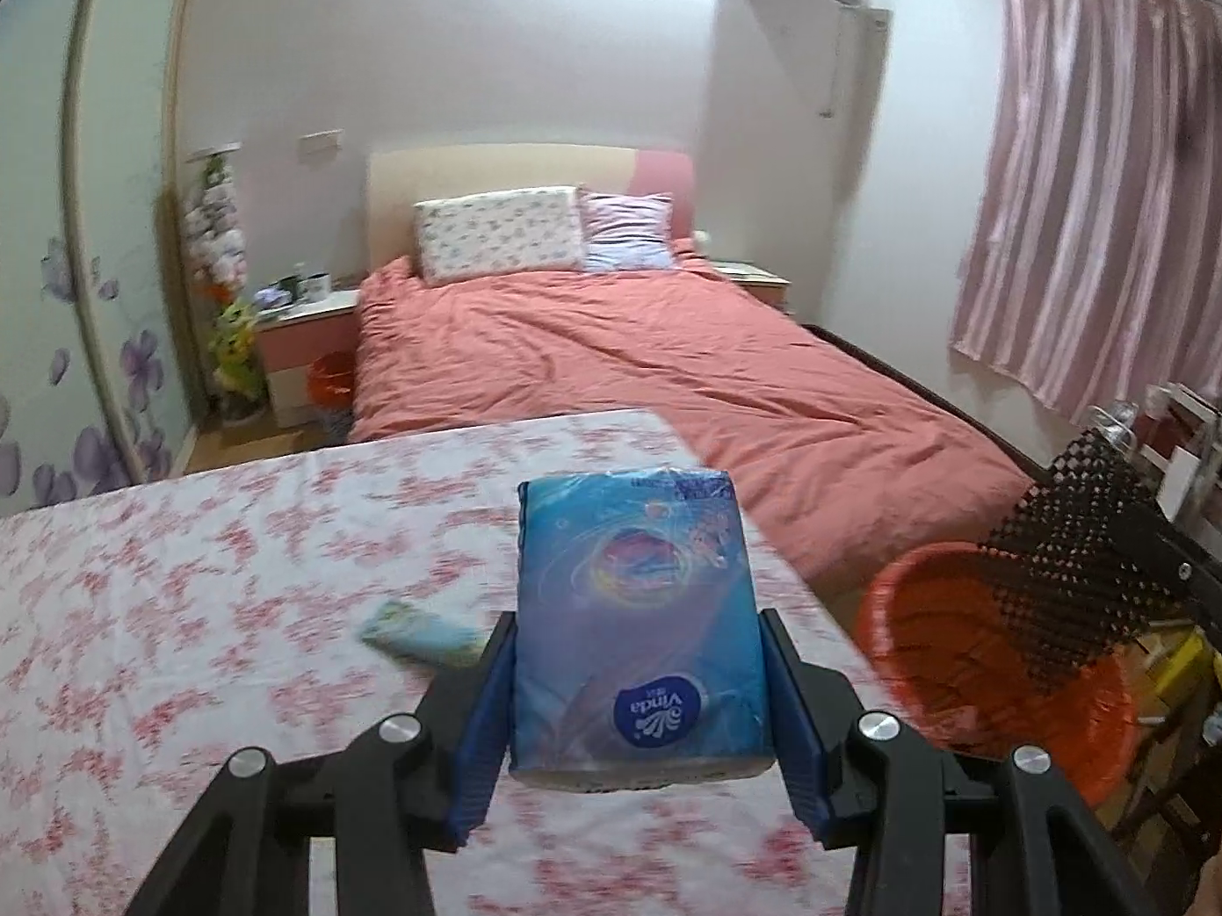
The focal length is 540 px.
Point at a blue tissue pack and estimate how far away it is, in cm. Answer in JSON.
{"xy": [637, 677], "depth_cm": 9.1}
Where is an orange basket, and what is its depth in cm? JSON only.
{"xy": [930, 630], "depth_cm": 46.9}
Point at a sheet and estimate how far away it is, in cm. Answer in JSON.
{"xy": [213, 666], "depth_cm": 24.5}
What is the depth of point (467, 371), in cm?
119.0
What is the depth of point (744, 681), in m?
0.092
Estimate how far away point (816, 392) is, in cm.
129.4
